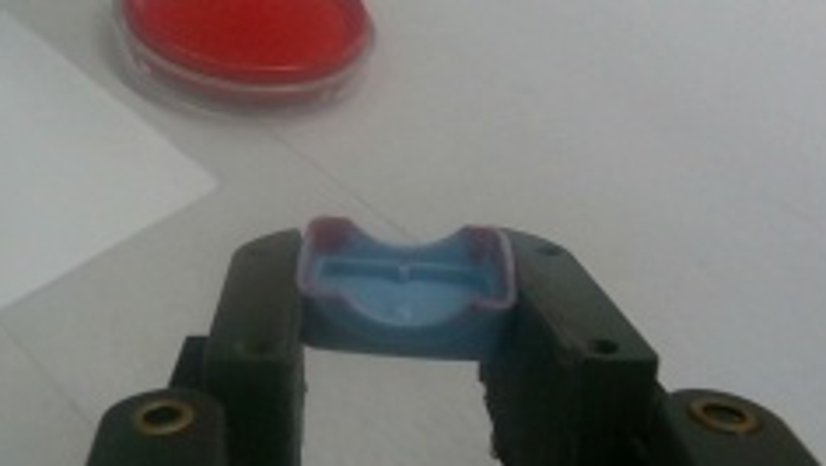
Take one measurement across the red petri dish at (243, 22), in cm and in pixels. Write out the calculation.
Actual size ≈ 7.5 cm
Edges: (117, 24), (369, 24)
Size in pixels = 369 - 117 = 252 px
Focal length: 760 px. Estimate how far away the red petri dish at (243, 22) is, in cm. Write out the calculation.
Depth = focal length * actual size / size in pixels = 760 * 7.5 / 252 = 22.6 cm
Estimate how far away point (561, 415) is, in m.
0.070
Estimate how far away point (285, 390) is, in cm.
6.4
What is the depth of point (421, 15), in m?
0.277
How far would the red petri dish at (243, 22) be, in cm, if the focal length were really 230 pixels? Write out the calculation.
Depth = focal length * actual size / size in pixels = 230 * 7.5 / 252 = 6.8 cm
